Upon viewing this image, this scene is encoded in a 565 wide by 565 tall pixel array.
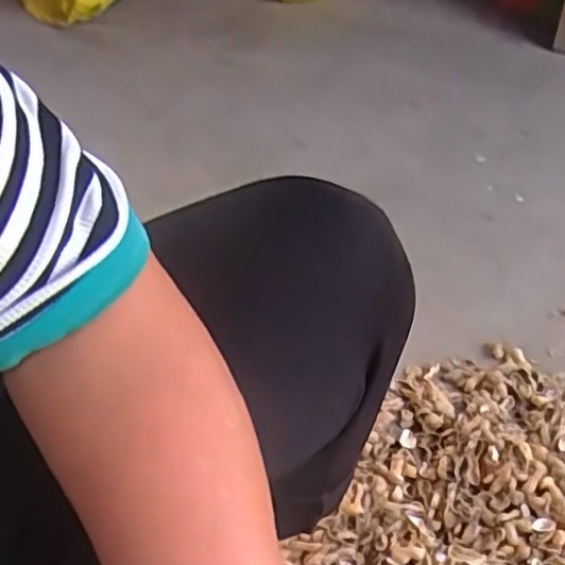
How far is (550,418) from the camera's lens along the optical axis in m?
0.726

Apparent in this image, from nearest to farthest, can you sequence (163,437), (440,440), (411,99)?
(163,437) < (440,440) < (411,99)

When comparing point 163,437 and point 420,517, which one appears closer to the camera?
point 163,437

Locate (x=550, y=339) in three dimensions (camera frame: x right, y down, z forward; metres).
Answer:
(0.359, 0.075, 0.863)

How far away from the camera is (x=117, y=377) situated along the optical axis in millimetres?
258

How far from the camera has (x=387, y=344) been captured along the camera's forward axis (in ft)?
1.115

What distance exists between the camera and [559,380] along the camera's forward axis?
0.801 m

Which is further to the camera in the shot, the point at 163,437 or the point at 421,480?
the point at 421,480

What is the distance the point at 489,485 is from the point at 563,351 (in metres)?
0.264

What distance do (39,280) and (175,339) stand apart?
0.055m

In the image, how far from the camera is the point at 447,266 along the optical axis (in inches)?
38.86

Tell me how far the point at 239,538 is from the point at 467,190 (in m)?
0.991

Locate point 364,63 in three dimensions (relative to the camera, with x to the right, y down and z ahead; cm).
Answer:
(17.5, -43.8, 142.5)

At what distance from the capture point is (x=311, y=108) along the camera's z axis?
1.436 m

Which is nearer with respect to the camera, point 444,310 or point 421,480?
point 421,480

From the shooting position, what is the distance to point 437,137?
3.999 ft

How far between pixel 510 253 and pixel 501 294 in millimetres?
122

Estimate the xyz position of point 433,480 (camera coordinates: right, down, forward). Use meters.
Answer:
(0.160, 0.209, 0.685)

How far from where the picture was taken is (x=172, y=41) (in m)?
1.642

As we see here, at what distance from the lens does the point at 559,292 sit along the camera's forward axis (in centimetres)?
93.8

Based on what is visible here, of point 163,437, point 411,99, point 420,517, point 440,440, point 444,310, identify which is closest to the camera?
point 163,437

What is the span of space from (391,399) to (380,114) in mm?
737

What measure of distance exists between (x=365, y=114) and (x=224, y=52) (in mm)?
397
